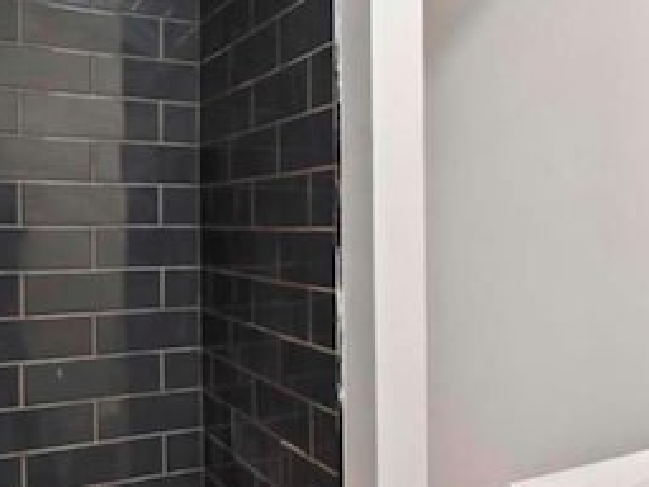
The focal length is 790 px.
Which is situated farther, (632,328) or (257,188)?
(257,188)

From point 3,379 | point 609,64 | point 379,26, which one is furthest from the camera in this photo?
point 3,379

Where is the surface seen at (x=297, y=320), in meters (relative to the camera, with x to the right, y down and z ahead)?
(-0.05, 0.16, 1.71)

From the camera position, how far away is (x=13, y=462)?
2.25 meters

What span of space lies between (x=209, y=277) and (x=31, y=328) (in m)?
0.45

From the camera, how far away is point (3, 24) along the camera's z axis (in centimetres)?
220

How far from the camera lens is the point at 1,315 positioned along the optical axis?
88.0 inches

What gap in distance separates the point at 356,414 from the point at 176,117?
1.21 meters

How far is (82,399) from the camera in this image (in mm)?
2303

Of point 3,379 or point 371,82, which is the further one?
point 3,379

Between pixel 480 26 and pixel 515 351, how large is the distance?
2.89 ft

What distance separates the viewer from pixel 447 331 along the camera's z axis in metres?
2.33

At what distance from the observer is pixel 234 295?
213 cm

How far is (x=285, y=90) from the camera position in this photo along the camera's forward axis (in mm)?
1758

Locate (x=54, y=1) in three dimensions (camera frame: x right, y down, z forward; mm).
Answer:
(-690, -643, 2245)

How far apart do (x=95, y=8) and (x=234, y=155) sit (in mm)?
586

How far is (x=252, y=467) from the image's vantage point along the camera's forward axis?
202cm

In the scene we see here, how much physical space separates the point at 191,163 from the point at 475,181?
820mm

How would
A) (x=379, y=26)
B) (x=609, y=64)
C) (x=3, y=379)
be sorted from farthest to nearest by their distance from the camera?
(x=3, y=379) → (x=609, y=64) → (x=379, y=26)

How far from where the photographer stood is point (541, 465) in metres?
1.94

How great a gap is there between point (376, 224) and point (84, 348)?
1.17m

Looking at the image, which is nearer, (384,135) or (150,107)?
(384,135)

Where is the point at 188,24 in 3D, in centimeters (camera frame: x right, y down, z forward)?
(-37, -63, 237)
